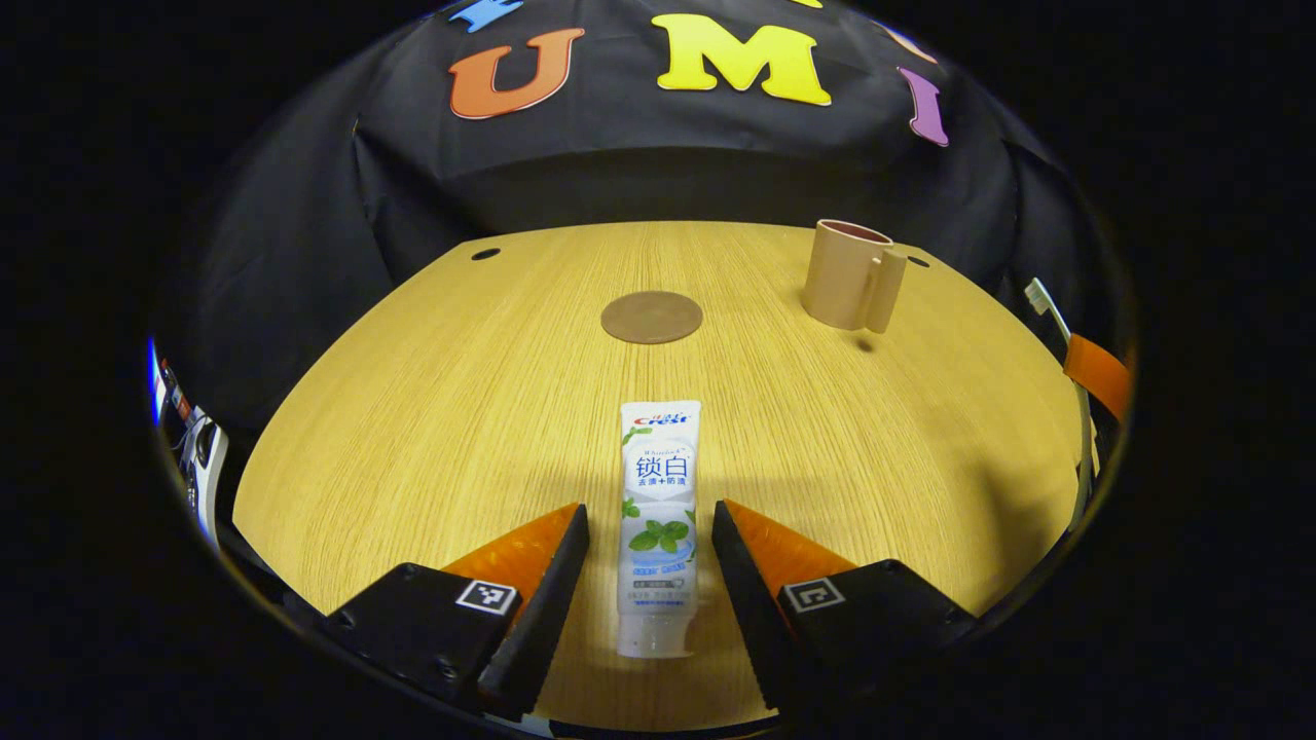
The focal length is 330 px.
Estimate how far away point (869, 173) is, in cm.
43.6
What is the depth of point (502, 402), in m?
0.21
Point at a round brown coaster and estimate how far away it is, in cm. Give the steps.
Location: (651, 317)
Opposite edges: (601, 317), (701, 317)
Size in pixels = 701 − 601 = 100 px
Real size ≈ 9.0 cm
Depth = focal length × real size / size in pixels = 330 × 9.0 / 100 = 29.7 cm
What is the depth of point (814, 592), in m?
0.06
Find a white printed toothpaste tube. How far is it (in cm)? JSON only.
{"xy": [664, 582], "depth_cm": 11.3}
